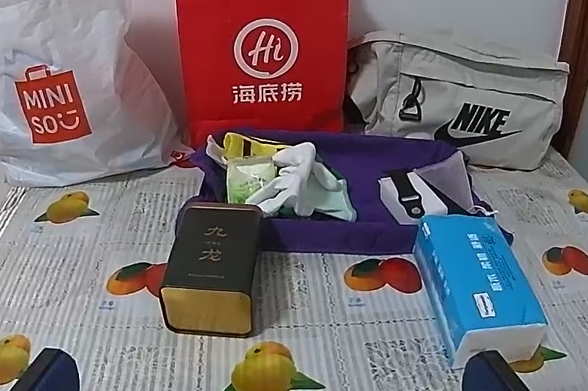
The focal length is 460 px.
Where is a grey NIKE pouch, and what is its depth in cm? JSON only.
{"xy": [459, 106], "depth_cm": 60.4}
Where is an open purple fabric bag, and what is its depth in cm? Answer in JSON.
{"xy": [354, 166], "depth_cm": 63.0}
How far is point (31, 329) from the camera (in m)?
0.404
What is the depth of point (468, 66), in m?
0.598
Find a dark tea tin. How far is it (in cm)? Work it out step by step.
Pixel: (213, 275)
Opposite edges: (166, 265), (255, 272)
Apparent size = sqrt((255 - 166)**2 + (272 - 265)**2) = 89 px
Real size ~ 7.8 cm
Depth = focal length * real size / apparent size = 460 * 7.8 / 89 = 40.3 cm
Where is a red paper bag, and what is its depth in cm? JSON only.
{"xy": [264, 54], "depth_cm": 58.8}
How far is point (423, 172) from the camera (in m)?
0.594
